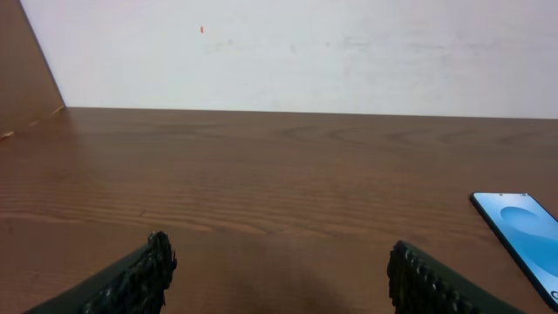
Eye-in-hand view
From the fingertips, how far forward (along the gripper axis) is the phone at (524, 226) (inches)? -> 7.1 inches along the approach axis.
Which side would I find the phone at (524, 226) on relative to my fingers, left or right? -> The answer is right.
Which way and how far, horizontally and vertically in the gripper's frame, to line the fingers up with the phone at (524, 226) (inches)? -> The gripper should go 10.8 inches to the right and 5.4 inches down.
